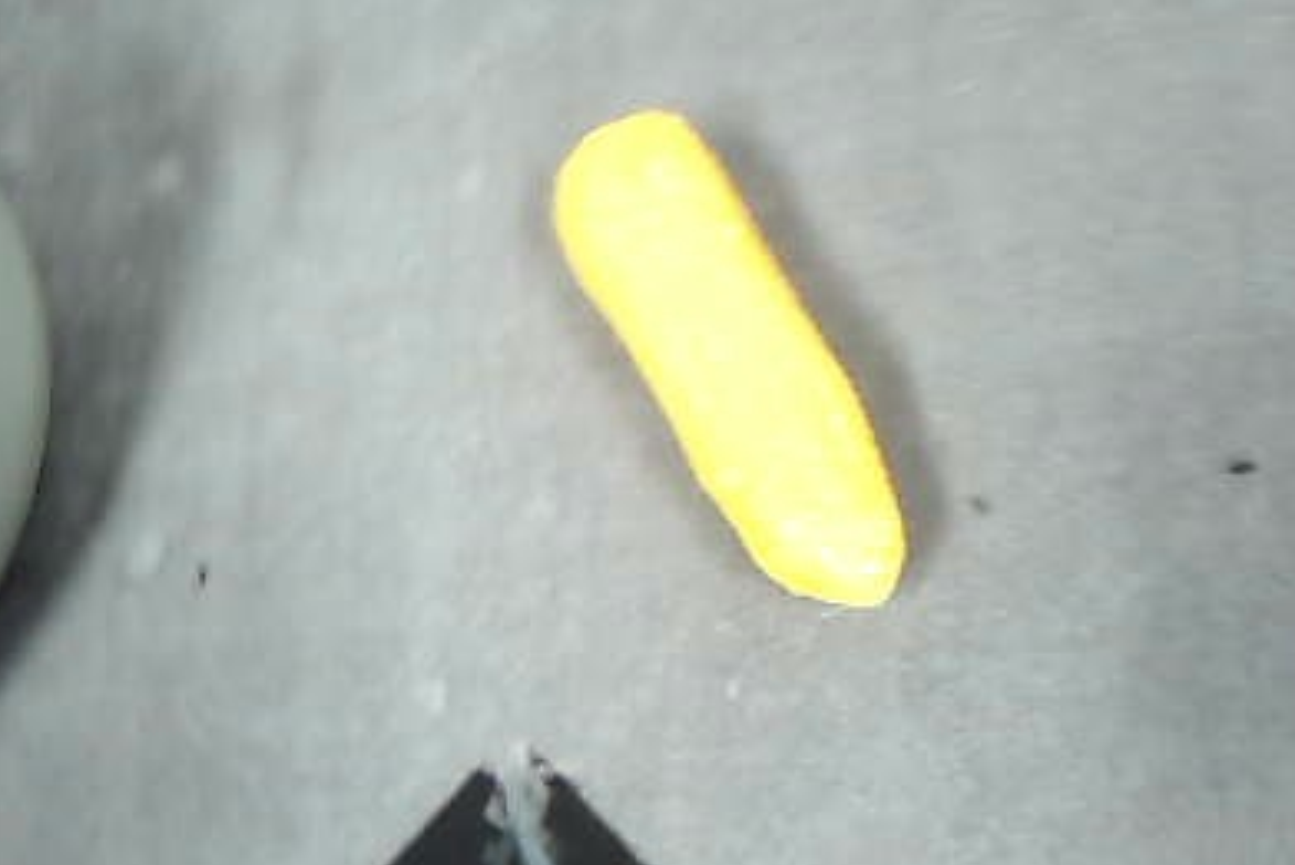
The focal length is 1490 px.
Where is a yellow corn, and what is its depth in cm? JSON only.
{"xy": [670, 253], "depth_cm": 33.7}
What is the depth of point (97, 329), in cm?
43.5
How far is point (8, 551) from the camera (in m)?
0.392
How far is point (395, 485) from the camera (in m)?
0.384
